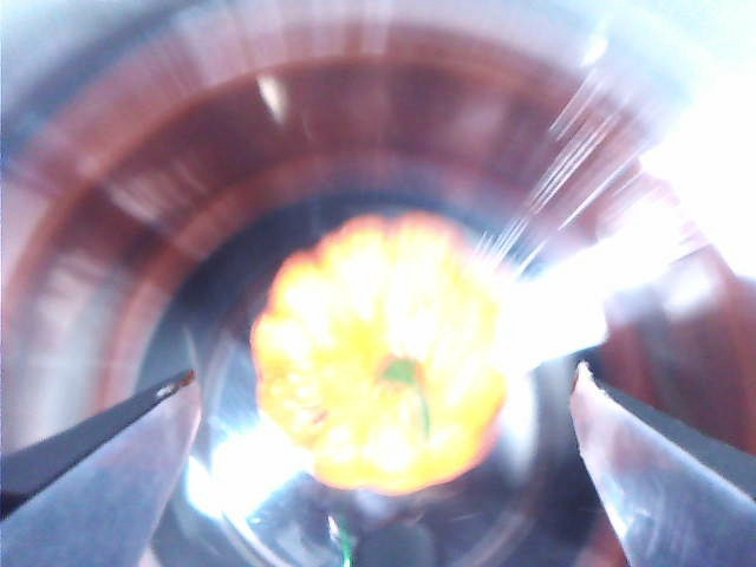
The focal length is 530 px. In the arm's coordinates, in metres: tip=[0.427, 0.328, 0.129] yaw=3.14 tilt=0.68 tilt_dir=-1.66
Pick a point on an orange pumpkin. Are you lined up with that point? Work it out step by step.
Orange pumpkin: at (379, 354)
Where the gripper would land if lowered straight down: (382, 390)
Gap right in the picture ≈ -0.001 m
Gap up in the picture ≈ 0.010 m
Picture right, in the arm's axes = (cos(yaw), sin(yaw)) = (cos(3.14), sin(3.14)) = (-1.000, 0.002)
Picture up, in the arm's axes = (-sin(yaw), cos(yaw)) = (-0.002, -1.000)
Move = gap right × picture right + gap up × picture up = -0.001 × (-1.000, 0.002) + 0.010 × (-0.002, -1.000) = (0.001, -0.010) m
New position = tip + move = (0.427, 0.328) + (0.001, -0.010) = (0.428, 0.318) m
Length of the move = √(0.001² + (-0.010)²) = 0.010 m
Lined up (within 0.02 m)? 0.010 < 0.02, so yes
